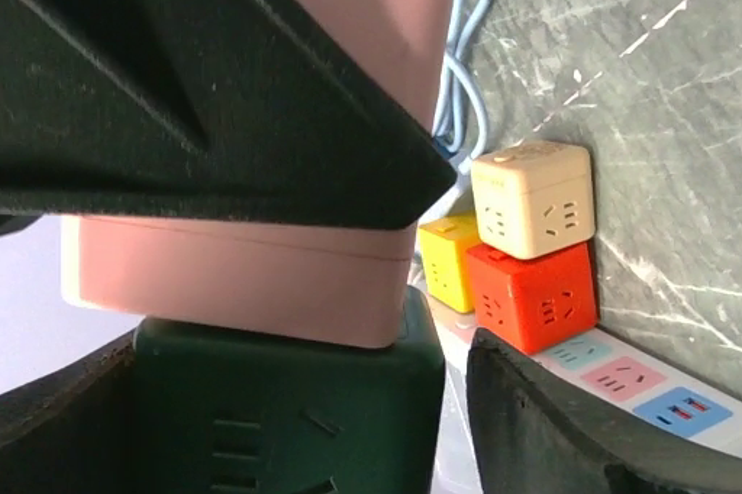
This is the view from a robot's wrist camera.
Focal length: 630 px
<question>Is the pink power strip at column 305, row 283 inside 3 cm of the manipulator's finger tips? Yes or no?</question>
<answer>No</answer>
